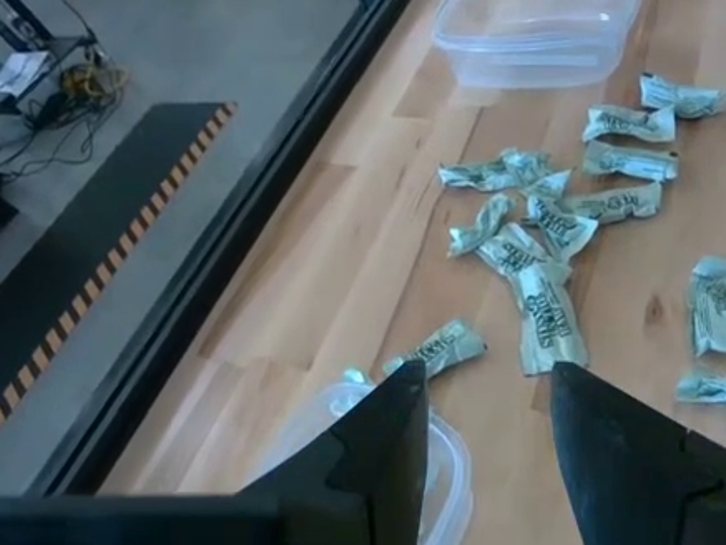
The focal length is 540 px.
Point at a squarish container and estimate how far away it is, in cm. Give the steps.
Position in the image: (527, 37)
Opposite edges: (434, 37), (625, 37)
Apparent span = 625 − 434 = 191 px
Actual span ≈ 13.3 cm
Distance = focal length × actual span ÷ apparent span = 540 × 13.3 ÷ 191 = 37.6 cm
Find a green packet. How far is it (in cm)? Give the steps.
Position in the image: (645, 163)
Opposite edges: (585, 157), (678, 166)
Apparent span = √((678 − 585)² + (166 − 157)²) = 93 px
Actual span ≈ 5.4 cm
Distance = focal length × actual span ÷ apparent span = 540 × 5.4 ÷ 93 = 31.4 cm
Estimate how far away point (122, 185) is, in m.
2.042
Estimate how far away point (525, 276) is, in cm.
29.8
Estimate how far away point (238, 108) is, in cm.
217.9
